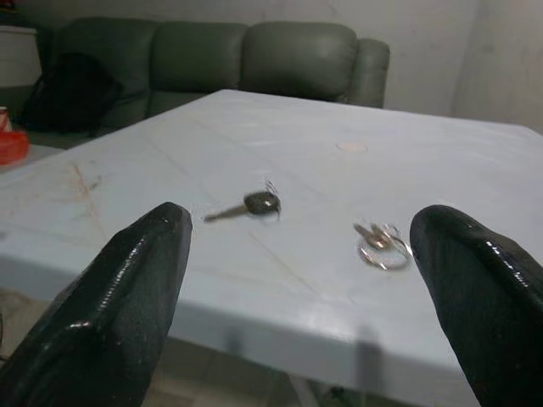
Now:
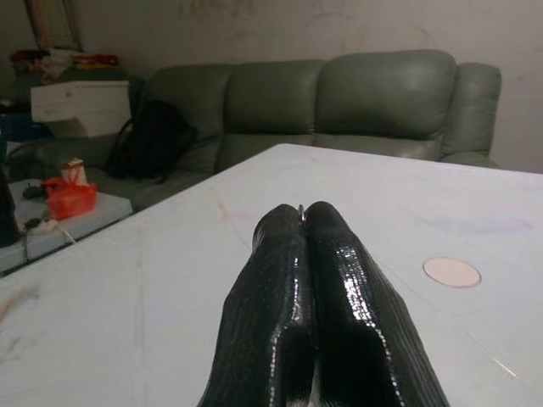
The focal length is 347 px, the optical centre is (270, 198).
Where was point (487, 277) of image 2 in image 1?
[374, 150]
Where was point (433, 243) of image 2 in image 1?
[344, 139]
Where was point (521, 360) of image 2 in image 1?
[387, 173]
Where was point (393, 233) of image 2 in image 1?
[319, 135]
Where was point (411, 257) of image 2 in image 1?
[331, 144]
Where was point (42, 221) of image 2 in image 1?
out of view
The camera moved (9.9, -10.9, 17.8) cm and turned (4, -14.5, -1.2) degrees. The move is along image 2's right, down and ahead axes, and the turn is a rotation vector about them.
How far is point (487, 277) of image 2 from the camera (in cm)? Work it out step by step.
Same point in image 1: (374, 150)
Lens distortion: small
Corrected for the turn = (374, 150) rotated by (-4, 14.5, 1.2) degrees = (480, 174)
Parallax in y = 174 - 277 = -103 px
Pixels from centre = 174 - 198 = -24 px
Depth = (focal length · move down - pixels from centre · move ahead) / parallax = (347 · (-10.9) - (-24) · 17.8) / (-103) = (-3782.3 - (-427.2)) / (-103) = -3355.1 / (-103) = 32.6 cm
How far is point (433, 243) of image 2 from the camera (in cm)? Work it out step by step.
Same point in image 1: (344, 139)
Lens distortion: small
Corrected for the turn = (344, 139) rotated by (-4, 14.5, 1.2) degrees = (443, 162)
Parallax in y = 162 - 243 = -81 px
Pixels from centre = 162 - 198 = -36 px
Depth = (focal length · move down - pixels from centre · move ahead) / parallax = (347 · (-10.9) - (-36) · 17.8) / (-81) = (-3782.3 - (-640.8)) / (-81) = -3141.5 / (-81) = 38.8 cm
